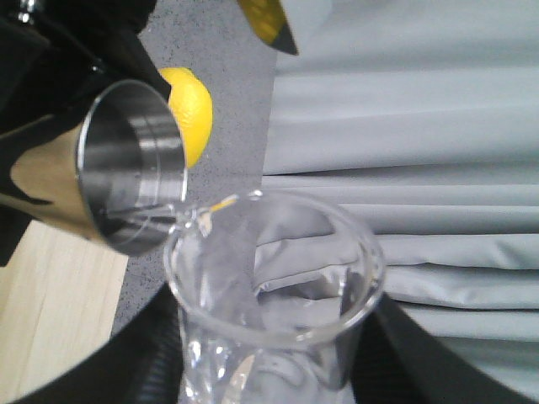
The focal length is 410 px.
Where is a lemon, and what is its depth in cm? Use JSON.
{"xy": [189, 100], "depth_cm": 29.9}
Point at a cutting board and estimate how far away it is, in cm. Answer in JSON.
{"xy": [61, 279], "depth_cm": 26.4}
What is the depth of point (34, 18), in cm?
11.1
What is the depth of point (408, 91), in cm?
69.0
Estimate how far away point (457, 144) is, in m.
0.606
